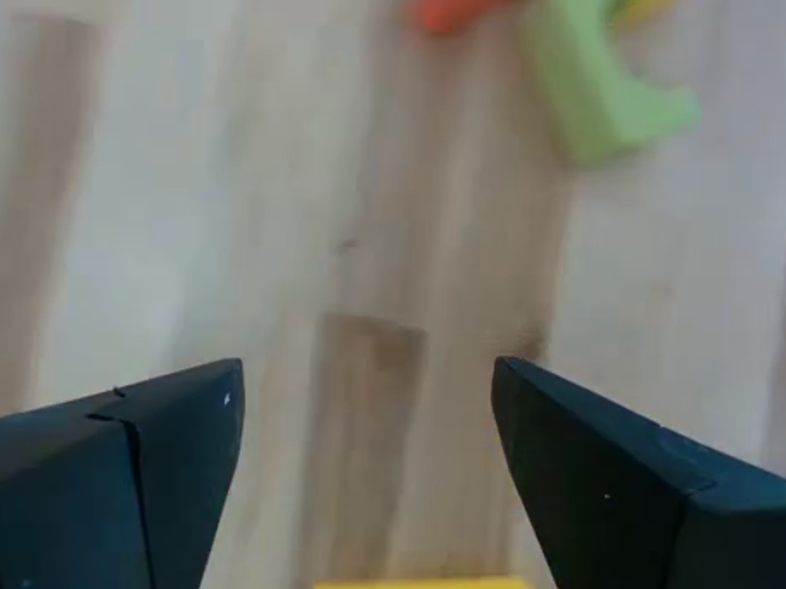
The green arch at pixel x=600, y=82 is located 139 mm from the end effector's fingertips.
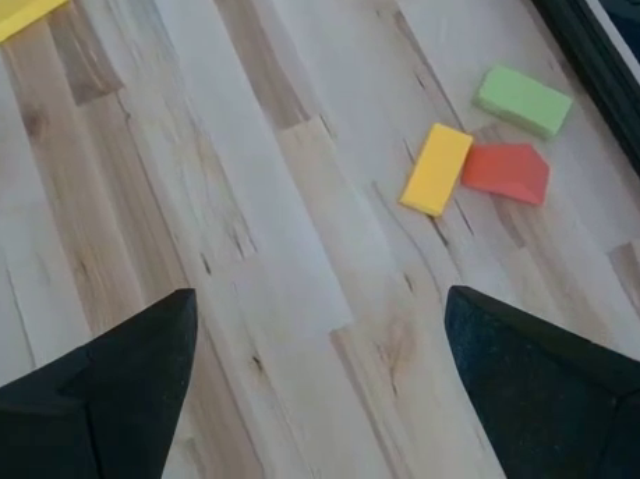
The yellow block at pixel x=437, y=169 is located 236 mm from the end effector's fingertips.
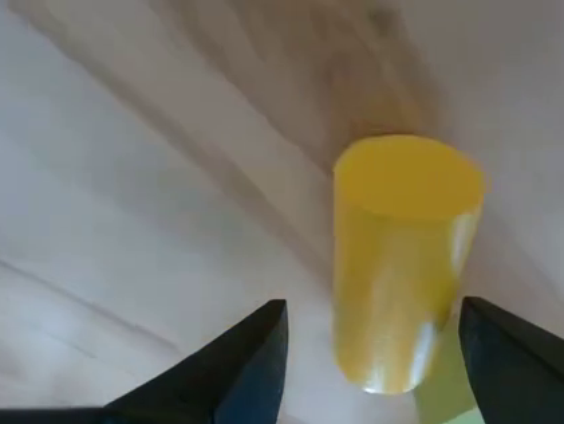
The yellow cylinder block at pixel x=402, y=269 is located 29 mm from the end effector's fingertips.
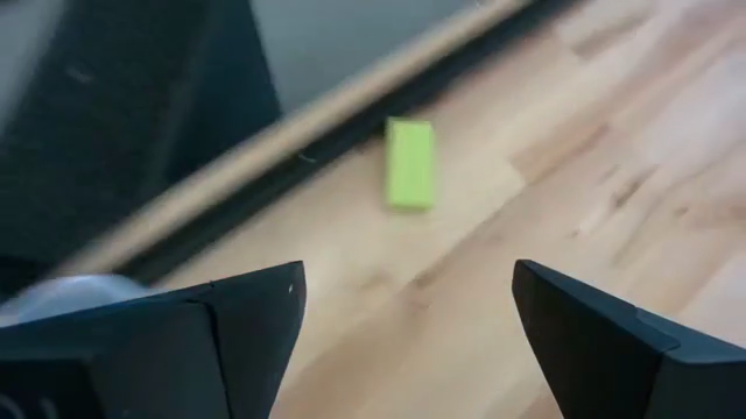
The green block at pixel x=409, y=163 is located 163 mm from the end effector's fingertips.
